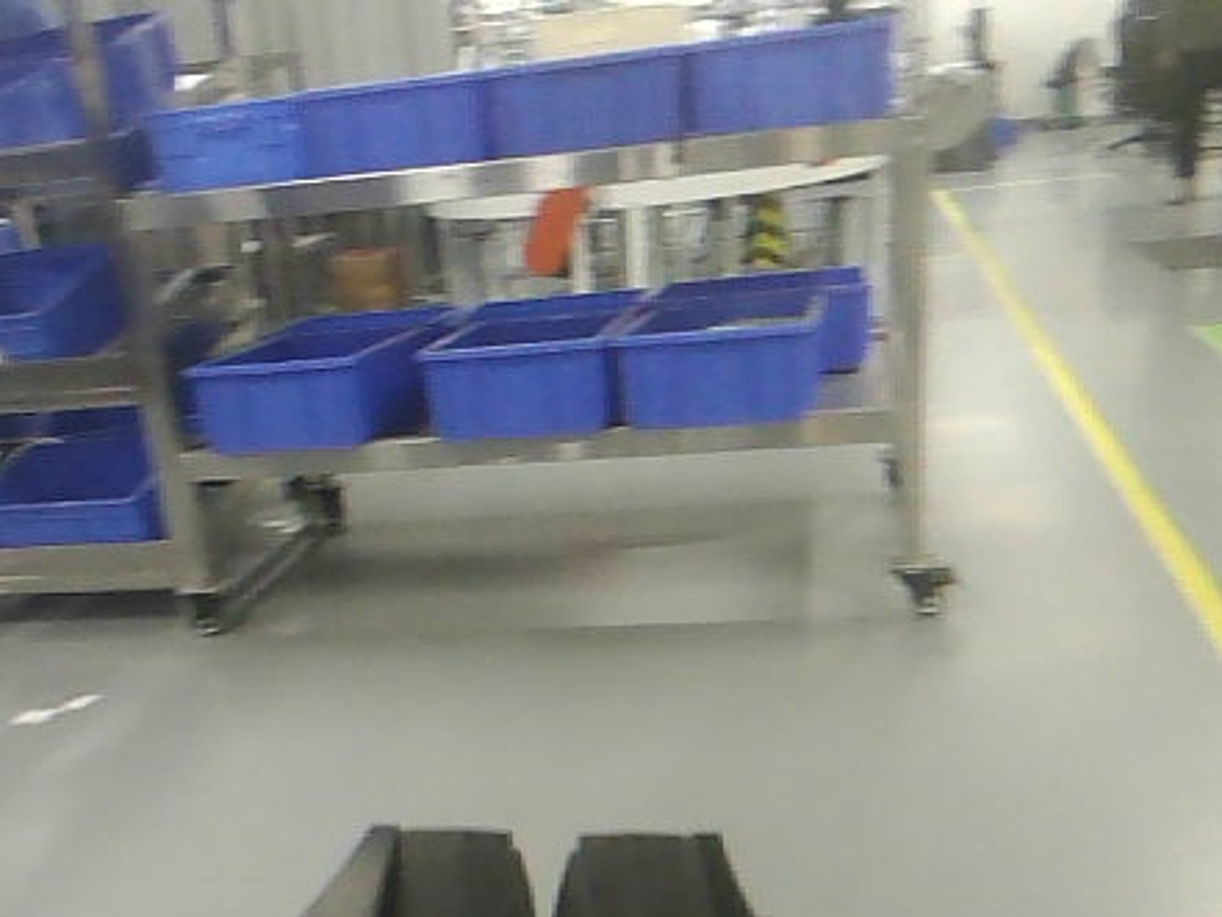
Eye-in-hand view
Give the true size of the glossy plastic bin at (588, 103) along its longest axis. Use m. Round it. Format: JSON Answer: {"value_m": 0.3}
